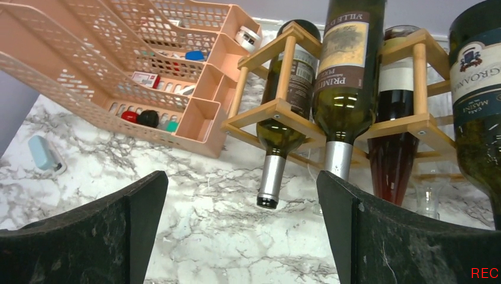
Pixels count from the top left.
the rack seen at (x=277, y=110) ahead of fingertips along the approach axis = 0.130 m
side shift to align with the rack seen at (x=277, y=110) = right 0.034 m
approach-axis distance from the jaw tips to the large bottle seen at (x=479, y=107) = 0.107 m
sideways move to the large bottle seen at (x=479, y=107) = right 0.230 m
